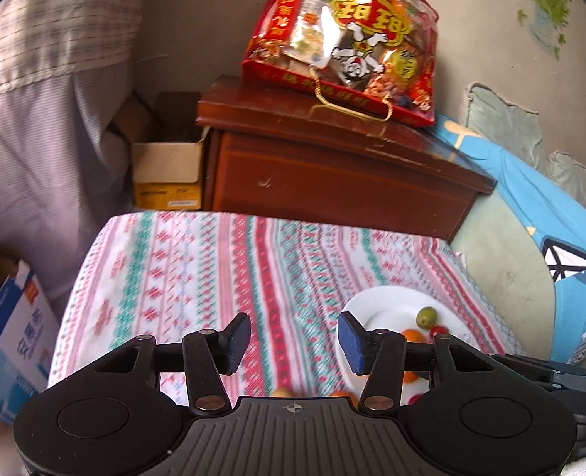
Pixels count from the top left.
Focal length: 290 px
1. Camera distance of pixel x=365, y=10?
From the lens, pixel x=365, y=10 is about 15.5 in away.
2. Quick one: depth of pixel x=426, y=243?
The distance between the lens and pixel x=426, y=243 is 18.6 in.
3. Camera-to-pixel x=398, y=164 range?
As far as I can tell, pixel x=398, y=164 is 14.5 in from the camera.
